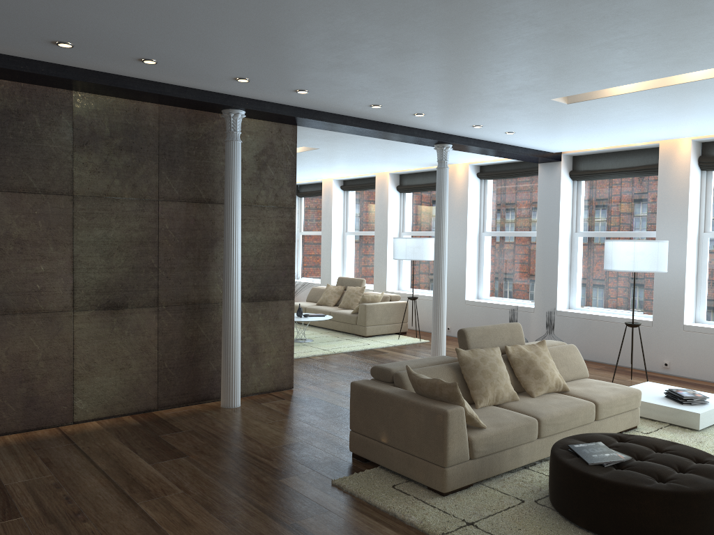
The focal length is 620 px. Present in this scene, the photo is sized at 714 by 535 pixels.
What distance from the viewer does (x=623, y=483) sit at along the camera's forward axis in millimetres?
3397

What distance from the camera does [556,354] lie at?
18.9 feet

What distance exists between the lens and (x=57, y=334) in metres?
5.32

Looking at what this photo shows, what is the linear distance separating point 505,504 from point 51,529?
8.82 feet

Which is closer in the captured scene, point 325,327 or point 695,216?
point 695,216

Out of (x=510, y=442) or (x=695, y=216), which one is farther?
(x=695, y=216)

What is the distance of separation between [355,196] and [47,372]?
355 inches

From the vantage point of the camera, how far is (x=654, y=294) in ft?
26.6

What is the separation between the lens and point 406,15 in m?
3.66

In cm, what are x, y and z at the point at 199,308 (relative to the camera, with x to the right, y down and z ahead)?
(-156, 41, 612)

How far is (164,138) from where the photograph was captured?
19.1 ft

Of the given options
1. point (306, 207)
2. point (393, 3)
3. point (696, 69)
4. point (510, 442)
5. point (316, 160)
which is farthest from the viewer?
point (306, 207)

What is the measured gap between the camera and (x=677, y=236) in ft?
25.8

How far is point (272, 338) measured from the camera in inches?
263

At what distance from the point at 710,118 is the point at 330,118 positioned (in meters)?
3.96

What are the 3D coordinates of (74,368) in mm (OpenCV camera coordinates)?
(-2475, 882, 5412)

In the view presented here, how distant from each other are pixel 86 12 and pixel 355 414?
323 cm

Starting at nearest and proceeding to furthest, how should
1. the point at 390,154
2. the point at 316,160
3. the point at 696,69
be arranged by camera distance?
the point at 696,69, the point at 390,154, the point at 316,160

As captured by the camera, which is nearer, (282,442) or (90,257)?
(282,442)

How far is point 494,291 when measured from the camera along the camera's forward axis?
34.7 feet

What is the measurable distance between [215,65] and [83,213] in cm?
180

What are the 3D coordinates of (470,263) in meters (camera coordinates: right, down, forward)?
(1.96, -0.07, 10.68)

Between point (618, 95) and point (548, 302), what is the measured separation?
4417mm
